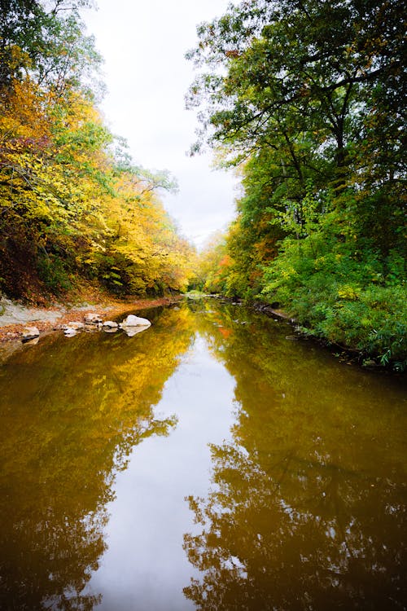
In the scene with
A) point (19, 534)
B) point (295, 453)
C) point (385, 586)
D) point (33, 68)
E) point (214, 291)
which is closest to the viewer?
point (385, 586)

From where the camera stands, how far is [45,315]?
9.80 m

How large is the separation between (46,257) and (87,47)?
873 cm

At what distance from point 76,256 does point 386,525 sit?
1639cm

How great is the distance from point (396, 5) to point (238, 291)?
839 inches

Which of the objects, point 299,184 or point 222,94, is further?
point 299,184

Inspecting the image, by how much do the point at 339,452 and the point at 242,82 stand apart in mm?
7131

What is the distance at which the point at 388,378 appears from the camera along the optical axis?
4867mm

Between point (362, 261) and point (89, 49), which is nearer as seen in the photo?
point (362, 261)

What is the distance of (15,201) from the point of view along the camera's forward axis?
9211 millimetres

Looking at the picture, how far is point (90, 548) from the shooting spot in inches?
71.8

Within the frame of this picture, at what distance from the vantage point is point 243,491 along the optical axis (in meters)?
2.34

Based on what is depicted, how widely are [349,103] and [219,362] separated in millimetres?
11841

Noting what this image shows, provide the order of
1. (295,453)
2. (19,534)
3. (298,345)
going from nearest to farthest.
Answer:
(19,534) < (295,453) < (298,345)

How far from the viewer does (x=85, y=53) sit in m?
10.6

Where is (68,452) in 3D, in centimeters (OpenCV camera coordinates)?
(-148, 161, 283)

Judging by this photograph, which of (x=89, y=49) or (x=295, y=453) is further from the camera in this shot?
(x=89, y=49)

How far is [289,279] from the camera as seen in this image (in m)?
9.83

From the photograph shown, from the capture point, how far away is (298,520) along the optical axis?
2014 millimetres

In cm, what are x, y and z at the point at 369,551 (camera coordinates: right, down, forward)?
(113, 167, 175)

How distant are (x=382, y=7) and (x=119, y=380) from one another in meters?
7.79

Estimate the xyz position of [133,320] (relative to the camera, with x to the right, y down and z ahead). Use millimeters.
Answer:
(-3082, 659, 11297)

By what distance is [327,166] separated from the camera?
41.8 feet
